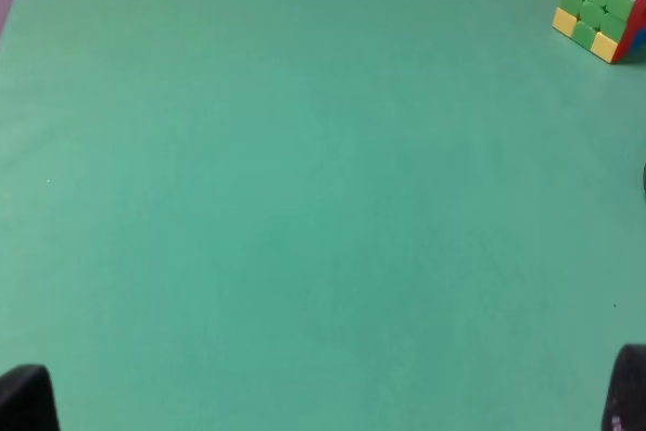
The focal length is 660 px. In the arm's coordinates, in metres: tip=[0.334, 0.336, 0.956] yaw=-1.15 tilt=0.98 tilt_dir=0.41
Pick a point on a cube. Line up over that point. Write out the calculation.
Cube: at (600, 16)
Going straight down, the gripper lands: below the picture
Gap right in the picture ~ 0.203 m
Gap up in the picture ~ 0.331 m
Picture right, in the arm's axes = (cos(yaw), sin(yaw)) = (cos(-1.15), sin(-1.15)) = (0.408, -0.913)
Picture up, in the arm's axes = (-sin(yaw), cos(yaw)) = (0.913, 0.408)
Move = gap right * picture right + gap up * picture up = 0.203 * (0.408, -0.913) + 0.331 * (0.913, 0.408) = (0.385, -0.050) m
Target = tip + move = (0.334, 0.336) + (0.385, -0.050) = (0.719, 0.286) m
Distance to move = sqrt(0.385**2 + (-0.050)**2) = 0.388 m
Lined up before moving (within 0.02 m)? 0.388 >= 0.02, so no
